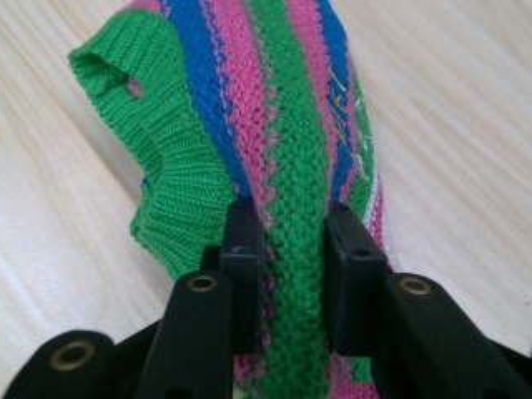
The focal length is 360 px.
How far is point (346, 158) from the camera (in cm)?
11.6
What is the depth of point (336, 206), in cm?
9.5
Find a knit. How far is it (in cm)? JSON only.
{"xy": [218, 78], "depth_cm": 9.9}
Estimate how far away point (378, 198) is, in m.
0.14
